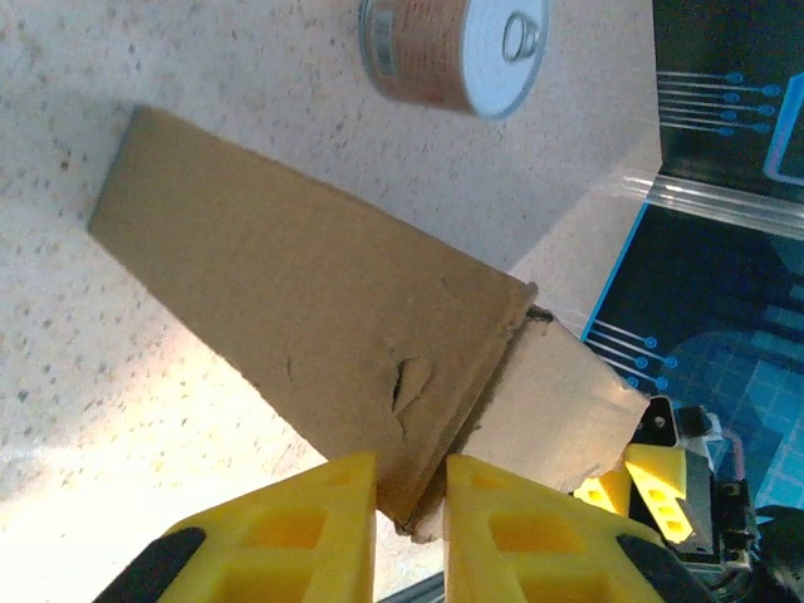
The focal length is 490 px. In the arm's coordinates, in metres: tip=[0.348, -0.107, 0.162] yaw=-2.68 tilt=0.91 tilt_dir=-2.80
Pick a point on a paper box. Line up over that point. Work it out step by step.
Paper box: pixel (302, 314)
Going straight down, the gripper lands at: (353, 443)
Offset right in the image ~ 0.011 m, after correcting for the viewing angle (in raw pixels, the point is left of the landing spot)
Offset up in the image ~ 0.017 m
Image right, in the arm's axes = (cos(yaw), sin(yaw)) = (cos(-2.68), sin(-2.68)) = (-0.895, -0.445)
Image up, in the arm's axes = (-sin(yaw), cos(yaw)) = (0.445, -0.895)
Move = offset right * image right + offset up * image up = 0.011 * (-0.895, -0.445) + 0.017 * (0.445, -0.895) = (-0.002, -0.020) m
Goal = tip + move = (0.348, -0.107) + (-0.002, -0.020) = (0.346, -0.127) m
Length of the move = sqrt((-0.002)**2 + (-0.020)**2) = 0.02010 m
Lined up to begin with (within 0.02 m)? 0.02010 >= 0.02, so no
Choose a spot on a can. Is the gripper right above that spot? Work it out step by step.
Can: pixel (455, 50)
Going straight down, the gripper lands at: (353, 443)
Offset right in the image ~ 0.147 m
Offset up in the image ~ 0.058 m
Image right, in the arm's axes = (cos(yaw), sin(yaw)) = (cos(-2.68), sin(-2.68)) = (-0.895, -0.445)
Image up, in the arm's axes = (-sin(yaw), cos(yaw)) = (0.445, -0.895)
Move = offset right * image right + offset up * image up = 0.147 * (-0.895, -0.445) + 0.058 * (0.445, -0.895) = (-0.106, -0.117) m
Goal = tip + move = (0.348, -0.107) + (-0.106, -0.117) = (0.242, -0.224) m
Length of the move = sqrt((-0.106)**2 + (-0.117)**2) = 0.158 m
Lined up (within 0.02 m)? 0.158 >= 0.02, so no
